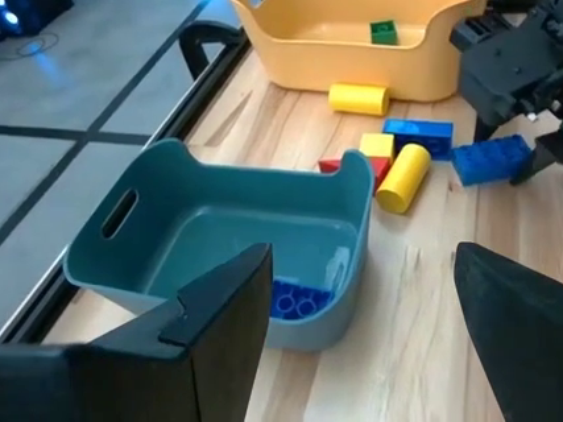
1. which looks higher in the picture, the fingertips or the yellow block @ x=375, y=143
the yellow block @ x=375, y=143
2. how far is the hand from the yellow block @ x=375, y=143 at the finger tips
30.0 cm
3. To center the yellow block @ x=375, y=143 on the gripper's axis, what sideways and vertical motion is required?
right 3.3 cm; down 4.2 cm
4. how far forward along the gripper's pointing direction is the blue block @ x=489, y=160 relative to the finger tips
26.1 cm
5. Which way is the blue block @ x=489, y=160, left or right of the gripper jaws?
right
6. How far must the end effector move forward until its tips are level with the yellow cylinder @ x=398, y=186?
24.8 cm
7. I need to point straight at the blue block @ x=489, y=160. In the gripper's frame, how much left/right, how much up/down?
right 13.0 cm; down 4.8 cm
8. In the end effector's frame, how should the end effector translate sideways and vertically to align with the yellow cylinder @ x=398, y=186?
right 4.9 cm; down 6.8 cm
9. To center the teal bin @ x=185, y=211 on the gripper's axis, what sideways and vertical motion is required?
left 14.7 cm; down 10.4 cm
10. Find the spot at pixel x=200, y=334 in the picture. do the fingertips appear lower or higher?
higher
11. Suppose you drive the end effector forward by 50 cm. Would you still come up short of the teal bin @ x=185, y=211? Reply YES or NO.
NO
